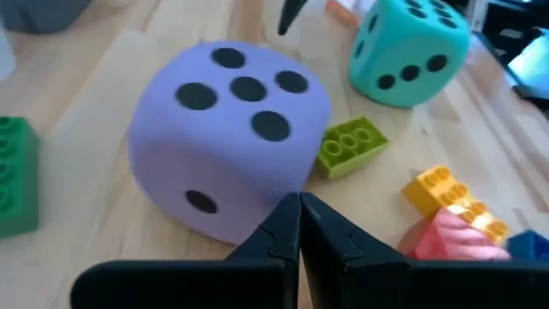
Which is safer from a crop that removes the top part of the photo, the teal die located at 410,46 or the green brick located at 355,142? the green brick
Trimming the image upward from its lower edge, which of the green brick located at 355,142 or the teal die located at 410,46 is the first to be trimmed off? the green brick
